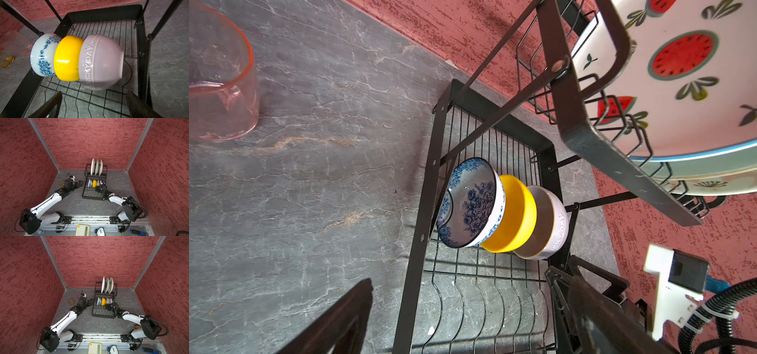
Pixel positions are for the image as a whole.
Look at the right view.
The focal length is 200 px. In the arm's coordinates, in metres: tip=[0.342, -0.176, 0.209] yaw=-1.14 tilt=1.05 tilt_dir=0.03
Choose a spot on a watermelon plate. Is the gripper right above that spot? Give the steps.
Watermelon plate: pixel (681, 92)
Going straight down, the gripper lands at: (374, 285)
Gap right in the image ~ 0.137 m
Gap up in the image ~ 0.126 m
Image right, in the arm's axes = (cos(yaw), sin(yaw)) = (cos(-1.14), sin(-1.14)) = (0.418, -0.909)
Image up, in the arm's axes = (-sin(yaw), cos(yaw)) = (0.909, 0.418)
Move = gap right * image right + gap up * image up = 0.137 * (0.418, -0.909) + 0.126 * (0.909, 0.418) = (0.172, -0.072) m
Target = tip + move = (0.342, -0.176) + (0.172, -0.072) = (0.514, -0.248) m
Distance to move = sqrt(0.172**2 + (-0.072)**2) = 0.186 m
Lined up (within 0.02 m)? 0.186 >= 0.02, so no
